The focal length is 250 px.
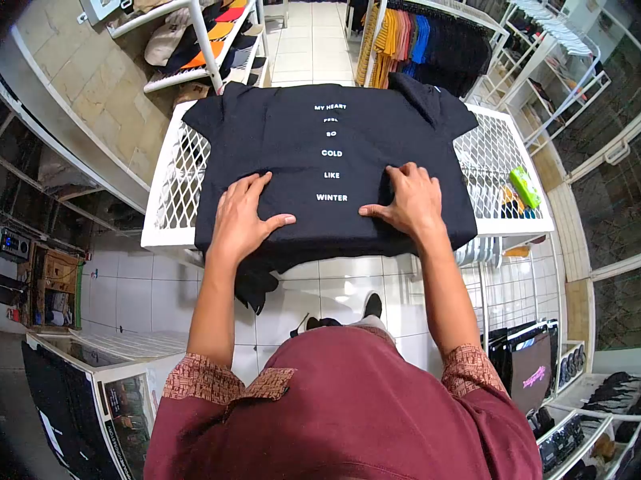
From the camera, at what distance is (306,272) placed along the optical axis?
144.4 centimetres

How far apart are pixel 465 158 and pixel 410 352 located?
1.400 meters

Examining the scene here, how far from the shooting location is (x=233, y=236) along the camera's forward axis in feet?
1.112

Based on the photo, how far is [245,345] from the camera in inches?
54.48

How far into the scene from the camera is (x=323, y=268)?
1.474 metres

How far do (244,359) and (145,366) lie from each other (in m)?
0.820

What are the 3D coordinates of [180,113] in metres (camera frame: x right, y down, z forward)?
(-0.362, -0.324, 0.497)

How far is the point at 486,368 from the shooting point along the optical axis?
266 millimetres

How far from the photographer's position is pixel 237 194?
0.378m

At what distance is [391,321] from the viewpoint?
142.8 centimetres

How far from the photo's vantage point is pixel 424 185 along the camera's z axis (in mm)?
362

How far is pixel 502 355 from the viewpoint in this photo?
65.4 cm

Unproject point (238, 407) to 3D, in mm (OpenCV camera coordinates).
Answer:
(-97, 196, 228)

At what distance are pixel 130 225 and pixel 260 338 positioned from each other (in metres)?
0.969

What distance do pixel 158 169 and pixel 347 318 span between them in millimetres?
1244

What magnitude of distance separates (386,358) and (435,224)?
0.209 metres

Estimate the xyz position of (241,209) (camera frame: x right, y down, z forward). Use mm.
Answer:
(-117, -46, 354)
